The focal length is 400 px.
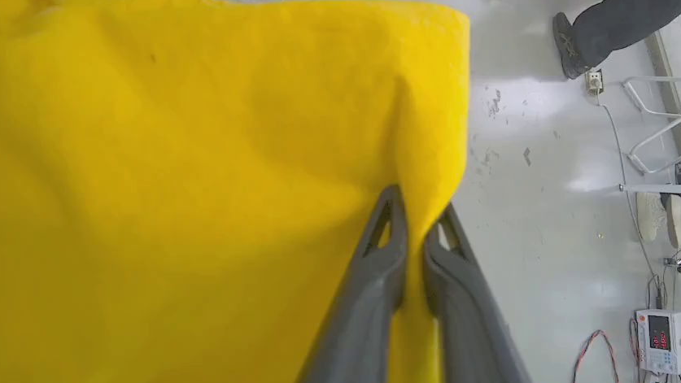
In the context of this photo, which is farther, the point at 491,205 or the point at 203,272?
the point at 491,205

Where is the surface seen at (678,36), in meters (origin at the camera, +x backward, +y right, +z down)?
(-2.139, 2.092, -0.954)

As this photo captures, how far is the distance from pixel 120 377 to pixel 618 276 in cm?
198.5

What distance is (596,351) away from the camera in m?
1.432

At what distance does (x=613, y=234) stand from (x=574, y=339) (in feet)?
1.894

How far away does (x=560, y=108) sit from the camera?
4.567 feet

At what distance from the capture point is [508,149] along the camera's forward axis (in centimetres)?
115.8

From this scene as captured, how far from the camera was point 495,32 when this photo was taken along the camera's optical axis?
1146 mm

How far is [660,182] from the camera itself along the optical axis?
1890 millimetres

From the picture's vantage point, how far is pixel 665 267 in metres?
1.993

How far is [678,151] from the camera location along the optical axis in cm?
223.3

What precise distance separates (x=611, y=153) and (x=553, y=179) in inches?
24.63

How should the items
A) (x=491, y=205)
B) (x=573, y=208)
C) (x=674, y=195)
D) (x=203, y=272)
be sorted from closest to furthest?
1. (x=203, y=272)
2. (x=491, y=205)
3. (x=573, y=208)
4. (x=674, y=195)

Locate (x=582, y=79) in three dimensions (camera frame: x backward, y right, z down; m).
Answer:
(-1.541, 1.021, -0.469)

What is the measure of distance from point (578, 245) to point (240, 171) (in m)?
1.578

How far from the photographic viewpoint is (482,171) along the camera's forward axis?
1.071 m

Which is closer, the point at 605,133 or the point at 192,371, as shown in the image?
the point at 192,371

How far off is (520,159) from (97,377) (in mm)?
1244

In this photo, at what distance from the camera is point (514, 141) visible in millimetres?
1178

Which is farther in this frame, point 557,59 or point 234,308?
point 557,59

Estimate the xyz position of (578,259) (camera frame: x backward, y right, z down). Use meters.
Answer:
(-1.398, 0.878, 0.258)

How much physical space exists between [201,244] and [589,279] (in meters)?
1.674

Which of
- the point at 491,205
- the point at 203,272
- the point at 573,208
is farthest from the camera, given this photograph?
the point at 573,208
